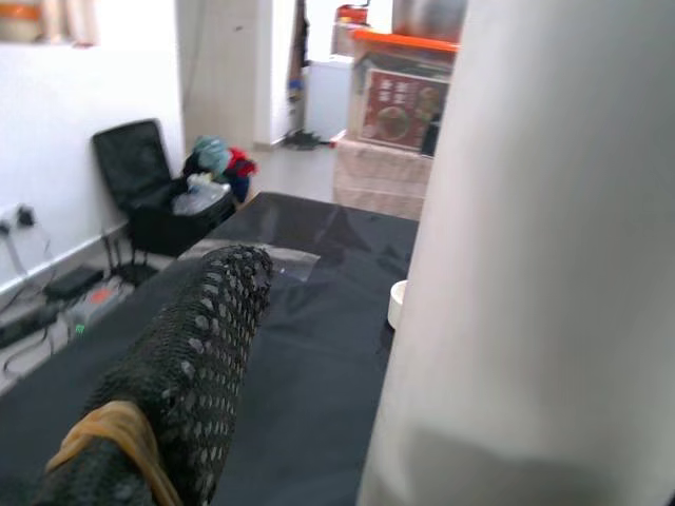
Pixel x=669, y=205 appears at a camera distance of 0.083 metres.
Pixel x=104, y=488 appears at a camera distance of 0.066 metres.
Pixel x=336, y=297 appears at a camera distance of 0.477 metres.
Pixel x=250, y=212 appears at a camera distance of 0.681 metres.
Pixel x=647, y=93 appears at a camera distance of 0.081 metres.
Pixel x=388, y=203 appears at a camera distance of 1.202 metres.
